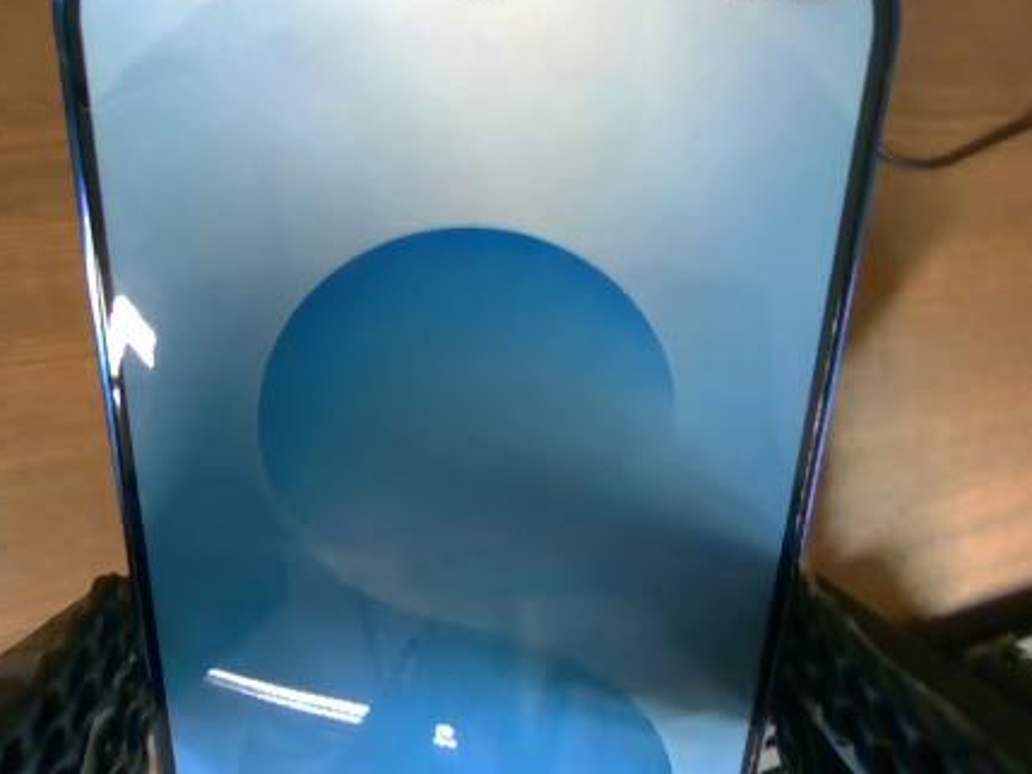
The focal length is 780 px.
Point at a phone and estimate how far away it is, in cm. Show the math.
Position in the image: (477, 140)
Opposite edges: (99, 342), (838, 342)
Span in the image = 838 - 99 = 739 px
Physical span ~ 7.5 cm
Distance = focal length * physical span / span in the image = 780 * 7.5 / 739 = 7.9 cm
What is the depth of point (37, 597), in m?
0.32
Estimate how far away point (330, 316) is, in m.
0.08
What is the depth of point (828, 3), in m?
0.07
